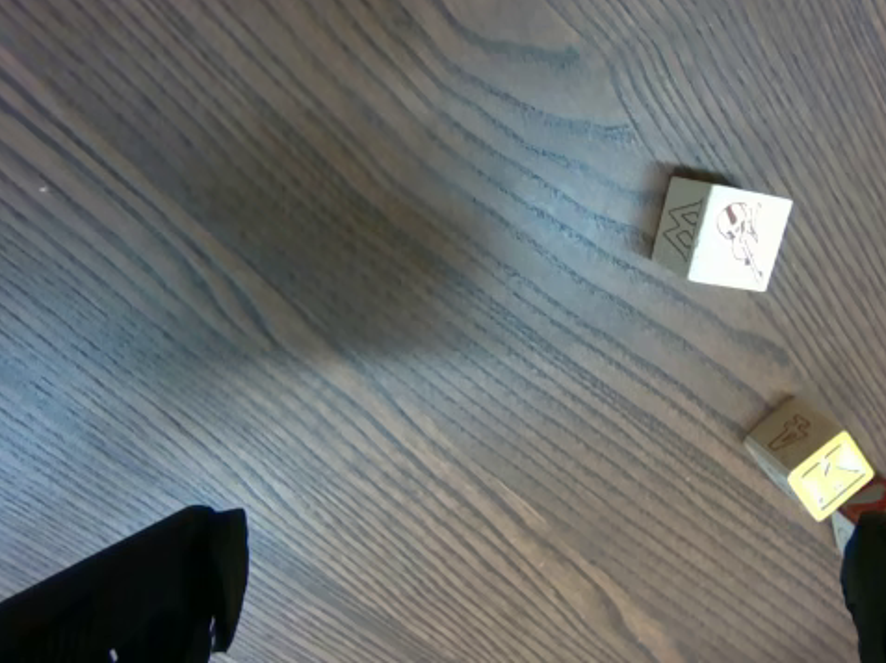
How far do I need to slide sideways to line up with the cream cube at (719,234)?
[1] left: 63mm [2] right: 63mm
2
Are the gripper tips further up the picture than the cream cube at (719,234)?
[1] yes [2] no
2
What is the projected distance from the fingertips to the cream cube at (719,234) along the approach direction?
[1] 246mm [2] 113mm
2
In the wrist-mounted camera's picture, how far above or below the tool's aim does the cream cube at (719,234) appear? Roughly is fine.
Up: 15mm
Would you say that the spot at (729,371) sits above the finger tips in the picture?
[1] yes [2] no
1
